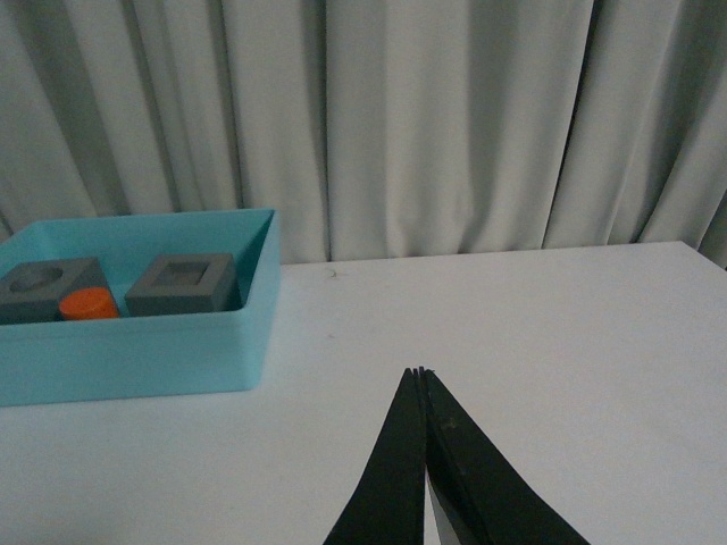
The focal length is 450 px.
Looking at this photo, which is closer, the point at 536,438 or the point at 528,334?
the point at 536,438

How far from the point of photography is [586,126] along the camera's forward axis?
1.884 feet

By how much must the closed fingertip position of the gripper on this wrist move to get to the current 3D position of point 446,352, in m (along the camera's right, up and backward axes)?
(0.085, -0.061, -0.407)

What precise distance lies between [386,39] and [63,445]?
0.522m

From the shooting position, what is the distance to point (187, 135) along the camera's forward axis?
551 mm

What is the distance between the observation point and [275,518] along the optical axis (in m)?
0.346

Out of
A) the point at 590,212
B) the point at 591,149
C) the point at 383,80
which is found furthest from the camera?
the point at 590,212

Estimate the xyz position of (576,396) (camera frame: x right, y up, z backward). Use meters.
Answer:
(0.210, -0.118, -0.445)

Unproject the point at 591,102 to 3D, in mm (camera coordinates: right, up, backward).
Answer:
(282, 218, -557)

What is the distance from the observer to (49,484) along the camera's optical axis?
0.373 meters

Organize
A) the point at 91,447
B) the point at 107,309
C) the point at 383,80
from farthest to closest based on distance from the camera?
1. the point at 383,80
2. the point at 107,309
3. the point at 91,447

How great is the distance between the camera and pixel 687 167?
2.003 ft

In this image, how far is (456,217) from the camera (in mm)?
670

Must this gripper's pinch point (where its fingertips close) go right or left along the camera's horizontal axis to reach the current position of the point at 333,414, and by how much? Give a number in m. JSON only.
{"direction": "left", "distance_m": 0.037}

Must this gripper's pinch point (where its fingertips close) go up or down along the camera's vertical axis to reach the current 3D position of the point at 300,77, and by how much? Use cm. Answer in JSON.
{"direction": "up", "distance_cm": 26.4}

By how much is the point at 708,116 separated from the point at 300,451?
2.062 feet

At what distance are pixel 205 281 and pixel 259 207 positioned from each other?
0.557 feet

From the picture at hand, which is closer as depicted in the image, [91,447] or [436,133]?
[91,447]

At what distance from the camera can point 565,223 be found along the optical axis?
671mm

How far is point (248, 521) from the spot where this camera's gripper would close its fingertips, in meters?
0.309

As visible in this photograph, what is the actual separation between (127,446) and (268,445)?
0.418 ft

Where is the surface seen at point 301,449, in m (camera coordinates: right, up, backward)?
(-0.056, -0.152, -0.401)

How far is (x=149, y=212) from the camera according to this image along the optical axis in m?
0.609

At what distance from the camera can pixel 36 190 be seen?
580 millimetres

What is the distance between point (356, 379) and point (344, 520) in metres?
0.419

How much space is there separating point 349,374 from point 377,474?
418 millimetres

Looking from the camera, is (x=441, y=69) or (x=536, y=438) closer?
(x=536, y=438)
